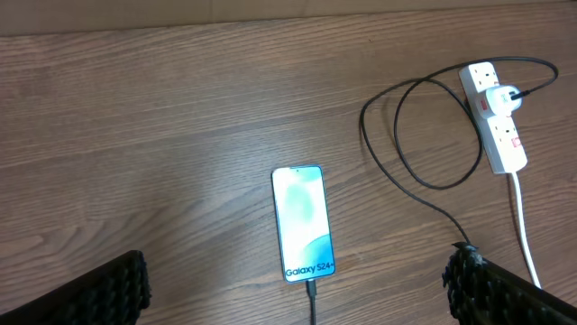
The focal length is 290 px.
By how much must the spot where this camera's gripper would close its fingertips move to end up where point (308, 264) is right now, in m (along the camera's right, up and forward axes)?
(0.028, -0.107, 0.314)

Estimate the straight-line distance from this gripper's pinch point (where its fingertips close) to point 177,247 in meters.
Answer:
0.33

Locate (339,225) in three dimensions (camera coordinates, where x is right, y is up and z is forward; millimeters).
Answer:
(75, -93, 439)

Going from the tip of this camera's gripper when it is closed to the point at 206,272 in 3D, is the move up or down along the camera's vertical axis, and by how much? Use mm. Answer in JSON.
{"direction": "down", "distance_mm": 109}

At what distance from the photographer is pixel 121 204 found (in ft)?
1.22

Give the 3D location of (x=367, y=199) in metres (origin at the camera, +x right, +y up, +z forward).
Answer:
(0.122, -0.056, 0.458)

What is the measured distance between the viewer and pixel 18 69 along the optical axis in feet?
1.20

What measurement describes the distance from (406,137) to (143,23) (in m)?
0.44

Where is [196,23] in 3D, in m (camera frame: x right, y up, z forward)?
(-0.138, 0.208, 0.435)

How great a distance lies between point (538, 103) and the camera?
59.2 cm

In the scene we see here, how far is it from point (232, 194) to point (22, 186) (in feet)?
0.81

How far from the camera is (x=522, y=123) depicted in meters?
0.57

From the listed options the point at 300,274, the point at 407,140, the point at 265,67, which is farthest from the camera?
the point at 407,140

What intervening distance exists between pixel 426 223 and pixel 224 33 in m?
0.44

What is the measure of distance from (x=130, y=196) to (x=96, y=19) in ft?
0.77

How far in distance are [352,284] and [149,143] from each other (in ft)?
1.15

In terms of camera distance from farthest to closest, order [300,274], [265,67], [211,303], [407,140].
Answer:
[407,140]
[265,67]
[300,274]
[211,303]

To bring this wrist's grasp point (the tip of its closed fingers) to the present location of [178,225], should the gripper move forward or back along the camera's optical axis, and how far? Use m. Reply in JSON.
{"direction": "forward", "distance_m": 0.288}

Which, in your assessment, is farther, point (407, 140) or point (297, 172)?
point (407, 140)

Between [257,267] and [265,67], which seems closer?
[257,267]

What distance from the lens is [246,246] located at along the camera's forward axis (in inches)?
15.78

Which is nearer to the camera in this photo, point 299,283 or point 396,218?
point 299,283

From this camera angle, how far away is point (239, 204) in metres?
0.41

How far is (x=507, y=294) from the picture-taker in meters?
0.07

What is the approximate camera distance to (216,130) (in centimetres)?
41.7

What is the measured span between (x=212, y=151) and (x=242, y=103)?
0.09 metres

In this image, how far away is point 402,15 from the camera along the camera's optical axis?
53.8cm
